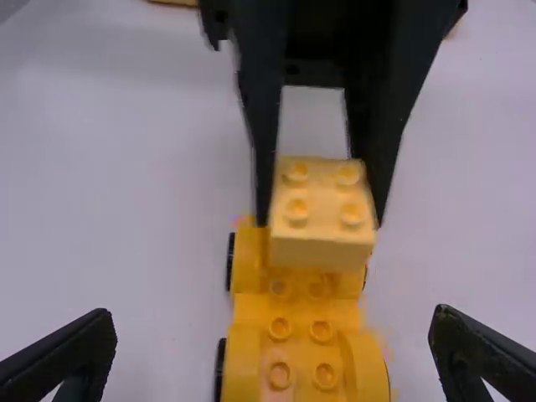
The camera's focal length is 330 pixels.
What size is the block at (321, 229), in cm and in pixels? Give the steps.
True size ≈ 3.9 cm
Edge pixels: (319, 268), (327, 159)
Size in pixels = sqrt((327 - 319)^2 + (268 - 159)^2) = 109 px
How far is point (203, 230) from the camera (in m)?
0.178
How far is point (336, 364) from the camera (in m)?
0.120
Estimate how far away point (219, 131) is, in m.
0.231
